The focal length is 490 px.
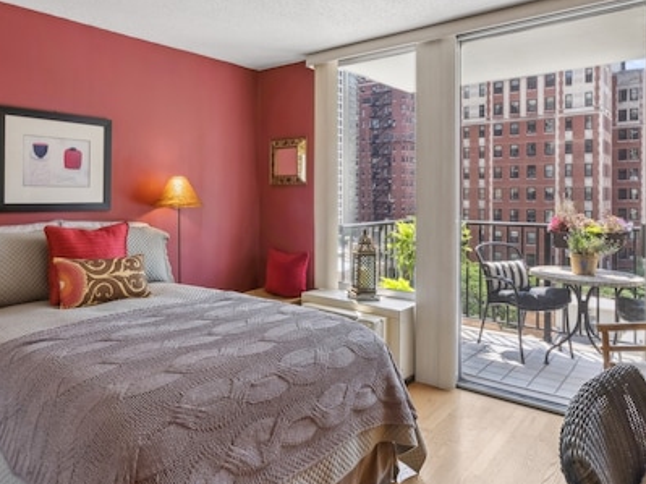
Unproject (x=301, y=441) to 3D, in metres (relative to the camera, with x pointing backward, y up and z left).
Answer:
(-1.74, -0.68, 0.08)

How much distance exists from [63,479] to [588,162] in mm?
4052

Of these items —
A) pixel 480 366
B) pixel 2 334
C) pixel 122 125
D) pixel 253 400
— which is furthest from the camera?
pixel 480 366

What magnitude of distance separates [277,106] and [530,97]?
2205mm

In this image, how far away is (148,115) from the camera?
139 inches

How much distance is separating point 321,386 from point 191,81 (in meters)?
2.91

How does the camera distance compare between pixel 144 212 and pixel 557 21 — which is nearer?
pixel 557 21

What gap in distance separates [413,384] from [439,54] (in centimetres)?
233

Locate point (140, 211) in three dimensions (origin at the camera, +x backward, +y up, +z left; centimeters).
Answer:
(-357, 23, 138)

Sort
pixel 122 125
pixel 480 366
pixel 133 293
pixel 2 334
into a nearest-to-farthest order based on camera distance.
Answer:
pixel 2 334 < pixel 133 293 < pixel 122 125 < pixel 480 366

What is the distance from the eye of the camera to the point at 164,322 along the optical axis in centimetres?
218

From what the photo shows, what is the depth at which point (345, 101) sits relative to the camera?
13.5ft

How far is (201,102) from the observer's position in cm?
393

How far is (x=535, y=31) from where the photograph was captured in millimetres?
3303

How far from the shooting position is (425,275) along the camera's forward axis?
11.7ft

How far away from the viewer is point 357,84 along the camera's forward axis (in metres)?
4.14

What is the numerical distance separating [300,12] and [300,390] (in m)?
2.34

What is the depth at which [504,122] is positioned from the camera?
4.40 metres

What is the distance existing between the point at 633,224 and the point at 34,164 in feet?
13.7

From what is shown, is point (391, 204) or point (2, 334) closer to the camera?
point (2, 334)

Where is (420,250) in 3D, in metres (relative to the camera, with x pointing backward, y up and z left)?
(-3.57, -0.05, -0.68)

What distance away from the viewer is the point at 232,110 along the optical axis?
4.21 m
